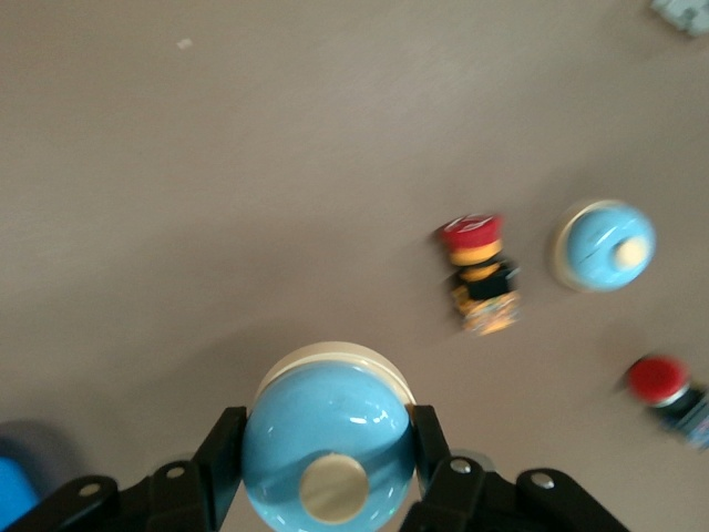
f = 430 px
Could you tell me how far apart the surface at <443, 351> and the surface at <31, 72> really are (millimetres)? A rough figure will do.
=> As the crow flies, the surface at <443, 351> to the surface at <31, 72> is 324 millimetres.
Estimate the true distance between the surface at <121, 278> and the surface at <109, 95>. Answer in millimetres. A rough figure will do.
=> Measured in 3D, the distance from the surface at <121, 278> to the surface at <109, 95> is 116 millimetres.
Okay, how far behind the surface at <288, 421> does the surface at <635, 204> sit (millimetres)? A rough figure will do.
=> Compared with the surface at <288, 421>, the surface at <635, 204> is farther from the lens by 190 millimetres.
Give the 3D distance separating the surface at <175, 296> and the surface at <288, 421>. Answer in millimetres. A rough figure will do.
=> The surface at <175, 296> and the surface at <288, 421> sit about 193 millimetres from each other.
